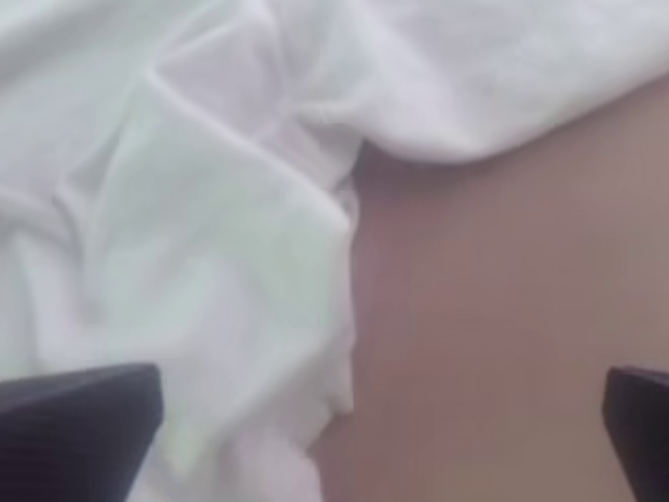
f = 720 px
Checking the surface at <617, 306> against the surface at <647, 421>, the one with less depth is the surface at <647, 421>.
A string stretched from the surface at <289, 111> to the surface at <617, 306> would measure 15.1 cm.
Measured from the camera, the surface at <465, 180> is 29.6 cm away.
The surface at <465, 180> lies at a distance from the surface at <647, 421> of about 21.1 cm.
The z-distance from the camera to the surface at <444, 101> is 28.0 cm.
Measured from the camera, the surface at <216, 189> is 26.6 cm away.
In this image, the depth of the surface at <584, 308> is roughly 26.8 cm.
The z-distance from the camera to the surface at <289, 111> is 28.4 cm.
